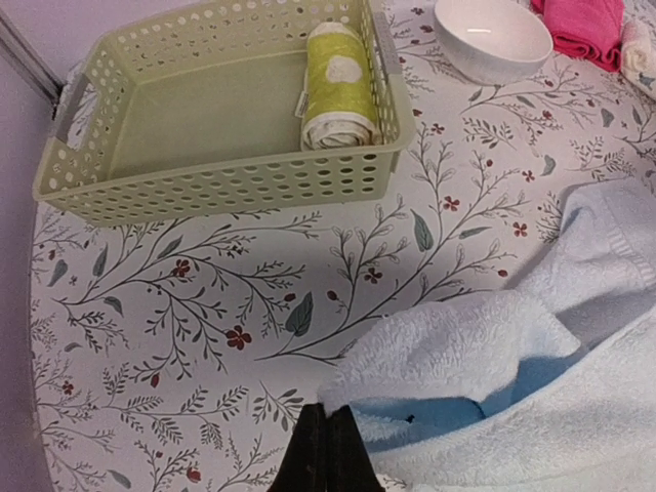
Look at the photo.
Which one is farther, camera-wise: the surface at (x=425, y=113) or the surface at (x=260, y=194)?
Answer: the surface at (x=425, y=113)
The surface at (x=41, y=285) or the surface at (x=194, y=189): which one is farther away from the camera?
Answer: the surface at (x=41, y=285)
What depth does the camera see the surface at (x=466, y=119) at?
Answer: 29.4 cm
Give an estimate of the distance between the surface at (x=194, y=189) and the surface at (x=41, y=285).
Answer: 22.2 cm
